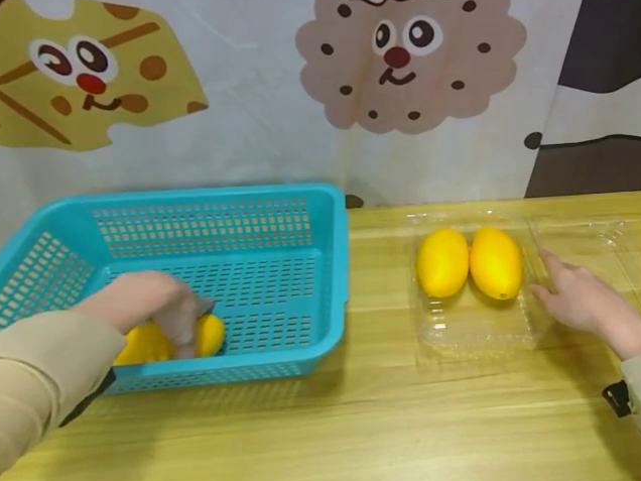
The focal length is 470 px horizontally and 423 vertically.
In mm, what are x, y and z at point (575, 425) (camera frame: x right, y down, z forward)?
(249, 205, 441)

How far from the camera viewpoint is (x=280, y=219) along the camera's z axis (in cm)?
63.4

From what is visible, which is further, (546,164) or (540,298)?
(546,164)

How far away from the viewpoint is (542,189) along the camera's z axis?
0.677m

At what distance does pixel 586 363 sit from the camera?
1.584 ft

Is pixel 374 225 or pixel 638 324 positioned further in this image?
pixel 374 225

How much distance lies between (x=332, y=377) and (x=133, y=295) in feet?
0.726

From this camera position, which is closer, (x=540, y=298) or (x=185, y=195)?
(x=540, y=298)

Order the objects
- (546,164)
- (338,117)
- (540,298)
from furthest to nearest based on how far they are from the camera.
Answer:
(546,164) > (338,117) > (540,298)

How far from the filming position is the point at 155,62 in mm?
542

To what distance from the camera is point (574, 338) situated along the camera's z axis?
19.87 inches

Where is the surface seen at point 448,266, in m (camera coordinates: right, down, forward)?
(0.151, 0.035, 0.550)

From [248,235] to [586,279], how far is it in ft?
1.368

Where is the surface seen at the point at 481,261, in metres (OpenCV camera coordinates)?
(0.195, 0.030, 0.554)

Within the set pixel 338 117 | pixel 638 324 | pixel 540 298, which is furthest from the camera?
pixel 338 117

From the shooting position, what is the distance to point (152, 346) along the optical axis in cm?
51.0

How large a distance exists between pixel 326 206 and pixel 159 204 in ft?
0.663

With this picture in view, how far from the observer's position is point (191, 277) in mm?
658

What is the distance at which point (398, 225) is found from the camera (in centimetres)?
67.7

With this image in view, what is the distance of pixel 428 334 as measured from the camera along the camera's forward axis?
0.538 m

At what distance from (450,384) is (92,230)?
0.470 meters

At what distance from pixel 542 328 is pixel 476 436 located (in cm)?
15.7

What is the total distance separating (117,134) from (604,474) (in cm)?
65.9
